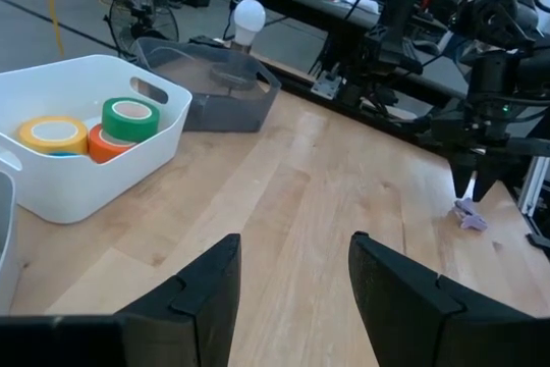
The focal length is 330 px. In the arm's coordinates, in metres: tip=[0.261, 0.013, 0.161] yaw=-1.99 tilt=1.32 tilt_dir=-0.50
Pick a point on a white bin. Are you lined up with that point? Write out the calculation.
White bin: pixel (68, 185)
Going straight down, the gripper lands: below the image
Error right in the image ≈ -0.137 m
Error up in the image ≈ 0.135 m
Image right, in the arm's axes = (cos(yaw), sin(yaw)) = (cos(-1.99), sin(-1.99)) = (-0.407, -0.913)
Image up, in the arm's axes = (-sin(yaw), cos(yaw)) = (0.913, -0.407)
Move = error right * image right + error up * image up = -0.137 * (-0.407, -0.913) + 0.135 * (0.913, -0.407) = (0.179, 0.070) m
Target = tip + move = (0.261, 0.013) + (0.179, 0.070) = (0.440, 0.083) m
Distance to move = sqrt(0.179^2 + 0.070^2) = 0.192 m
Lined up (within 0.02 m)? 0.192 >= 0.02, so no
